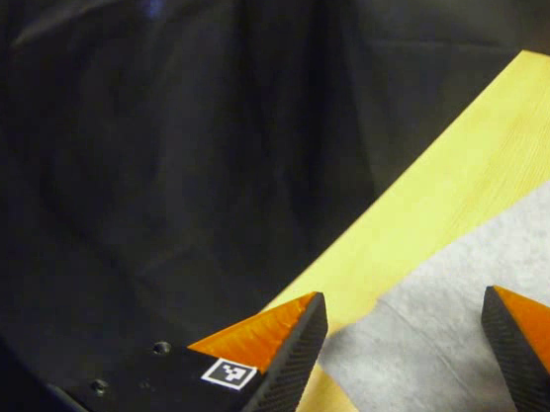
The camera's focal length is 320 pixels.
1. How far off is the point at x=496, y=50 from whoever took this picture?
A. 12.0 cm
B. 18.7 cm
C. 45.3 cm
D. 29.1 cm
C
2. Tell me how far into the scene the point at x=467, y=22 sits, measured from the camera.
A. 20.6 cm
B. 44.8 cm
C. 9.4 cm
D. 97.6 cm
B
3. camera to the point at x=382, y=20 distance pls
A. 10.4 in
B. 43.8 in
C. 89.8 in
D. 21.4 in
D
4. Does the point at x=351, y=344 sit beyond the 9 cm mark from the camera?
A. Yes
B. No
A
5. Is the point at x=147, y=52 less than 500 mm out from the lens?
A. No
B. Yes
B
